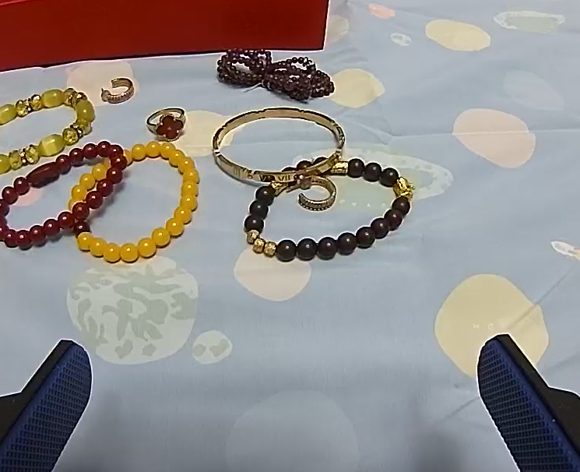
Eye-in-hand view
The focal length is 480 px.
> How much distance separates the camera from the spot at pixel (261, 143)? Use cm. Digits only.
23.0
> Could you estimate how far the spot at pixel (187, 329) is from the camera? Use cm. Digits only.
17.1
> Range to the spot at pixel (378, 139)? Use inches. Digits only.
9.1
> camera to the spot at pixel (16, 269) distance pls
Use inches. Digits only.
7.2
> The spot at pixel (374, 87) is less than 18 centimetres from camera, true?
nope
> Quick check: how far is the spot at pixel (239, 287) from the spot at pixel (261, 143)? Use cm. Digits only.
8.0
